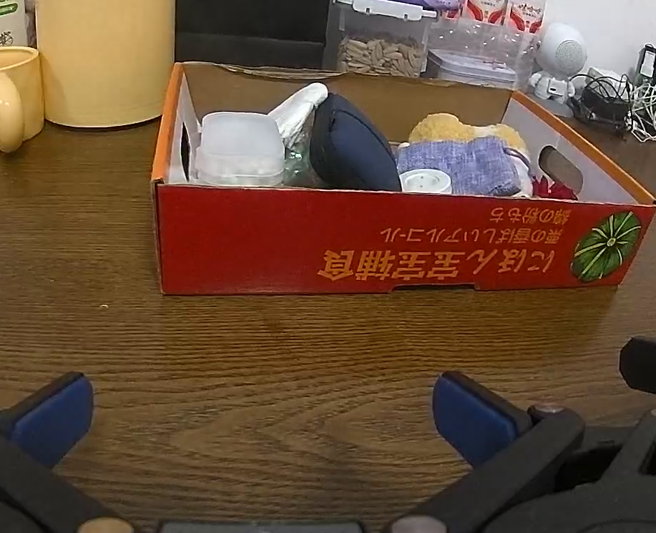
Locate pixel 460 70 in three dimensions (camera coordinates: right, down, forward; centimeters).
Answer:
(16.6, -23.5, 60.7)

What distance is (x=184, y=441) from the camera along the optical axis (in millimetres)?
217

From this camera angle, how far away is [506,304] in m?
0.33

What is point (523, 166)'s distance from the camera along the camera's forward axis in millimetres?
386

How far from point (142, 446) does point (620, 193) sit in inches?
14.14

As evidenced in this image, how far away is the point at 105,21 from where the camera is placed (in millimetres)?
406

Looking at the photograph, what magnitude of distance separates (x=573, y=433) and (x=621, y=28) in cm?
88.2

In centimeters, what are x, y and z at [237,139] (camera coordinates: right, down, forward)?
(-4.7, -6.7, 27.4)

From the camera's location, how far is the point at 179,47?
0.56m

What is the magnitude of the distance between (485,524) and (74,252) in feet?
1.00

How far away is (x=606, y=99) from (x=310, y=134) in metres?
0.62

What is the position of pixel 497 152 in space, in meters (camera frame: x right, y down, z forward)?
(0.127, -0.083, 0.376)

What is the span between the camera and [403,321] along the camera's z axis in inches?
11.87

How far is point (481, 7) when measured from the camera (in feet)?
2.10

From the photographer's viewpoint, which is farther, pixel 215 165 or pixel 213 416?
pixel 215 165

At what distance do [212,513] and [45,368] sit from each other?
11.3 cm

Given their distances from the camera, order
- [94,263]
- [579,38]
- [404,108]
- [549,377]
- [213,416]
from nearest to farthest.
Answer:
1. [213,416]
2. [549,377]
3. [94,263]
4. [404,108]
5. [579,38]

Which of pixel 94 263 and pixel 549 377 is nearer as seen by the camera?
pixel 549 377

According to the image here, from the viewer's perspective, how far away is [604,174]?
0.38 meters

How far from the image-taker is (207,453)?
0.701 feet

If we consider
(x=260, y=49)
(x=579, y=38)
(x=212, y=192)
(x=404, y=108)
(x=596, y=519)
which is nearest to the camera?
(x=596, y=519)

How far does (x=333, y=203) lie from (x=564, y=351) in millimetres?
166

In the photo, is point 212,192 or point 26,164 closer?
point 212,192
